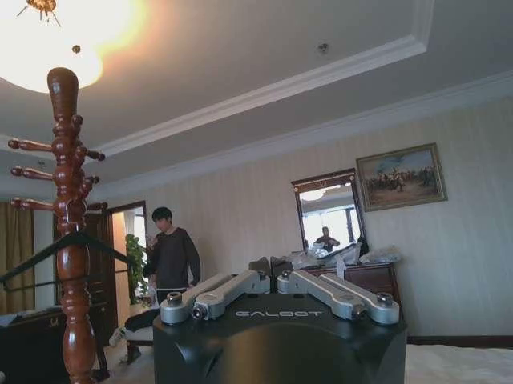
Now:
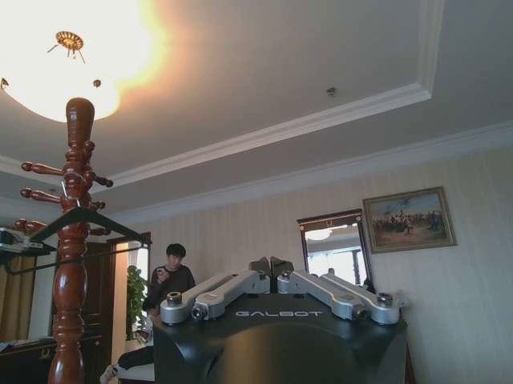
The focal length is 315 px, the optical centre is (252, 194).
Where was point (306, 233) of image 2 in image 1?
[300, 194]
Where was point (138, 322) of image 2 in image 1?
[140, 287]
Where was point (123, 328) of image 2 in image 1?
[127, 293]
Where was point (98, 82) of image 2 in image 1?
[77, 47]
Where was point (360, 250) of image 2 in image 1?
[353, 208]
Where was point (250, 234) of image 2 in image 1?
[245, 197]
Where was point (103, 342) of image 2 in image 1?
[109, 307]
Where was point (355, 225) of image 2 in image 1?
[349, 184]
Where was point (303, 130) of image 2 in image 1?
[295, 90]
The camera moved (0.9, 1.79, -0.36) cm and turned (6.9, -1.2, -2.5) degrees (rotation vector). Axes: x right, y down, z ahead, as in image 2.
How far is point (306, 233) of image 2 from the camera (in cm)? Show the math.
In image 1: (300, 194)
Lens distortion: small
Corrected for the turn = (300, 194) rotated by (-6.9, 1.2, 2.5) degrees = (306, 234)
Disparity in y = 234 - 233 = 1 px, too small to triangulate
Depth by eye ≈ 370.2 cm
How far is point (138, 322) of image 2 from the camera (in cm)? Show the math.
In image 1: (140, 287)
Lens distortion: small
Corrected for the turn = (140, 287) rotated by (-6.9, 1.2, 2.5) degrees = (138, 324)
Disparity in y = 324 - 322 = 2 px, too small to triangulate
Depth by eye ≈ 568.1 cm
